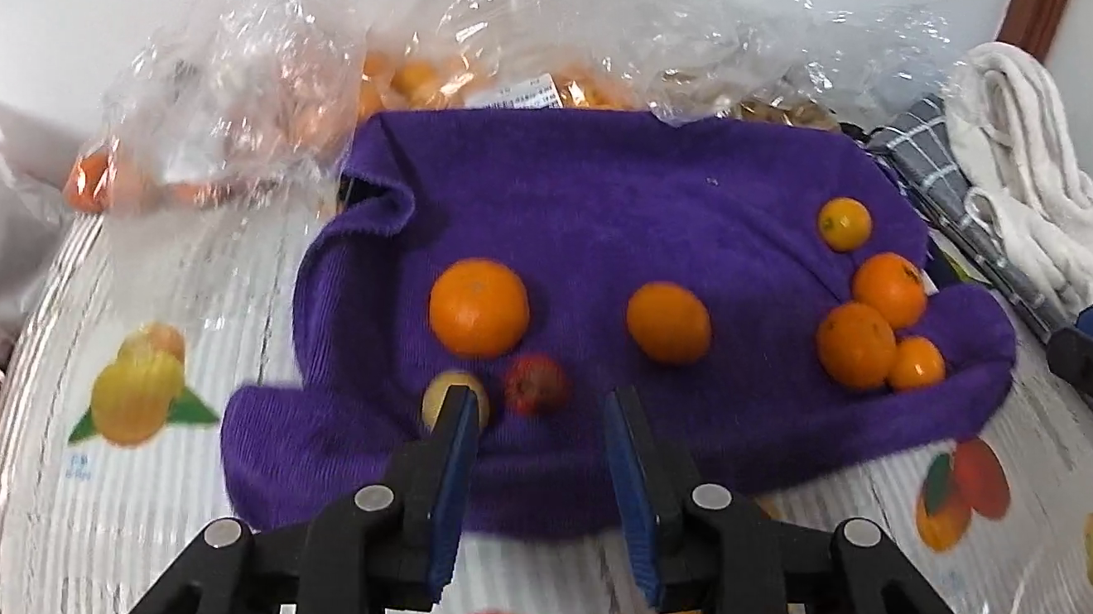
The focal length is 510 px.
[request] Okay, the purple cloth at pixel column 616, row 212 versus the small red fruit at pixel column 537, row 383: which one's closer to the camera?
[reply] the small red fruit
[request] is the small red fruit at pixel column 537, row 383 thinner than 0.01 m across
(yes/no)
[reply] no
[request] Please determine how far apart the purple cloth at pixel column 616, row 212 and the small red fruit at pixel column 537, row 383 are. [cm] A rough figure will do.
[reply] 13 cm
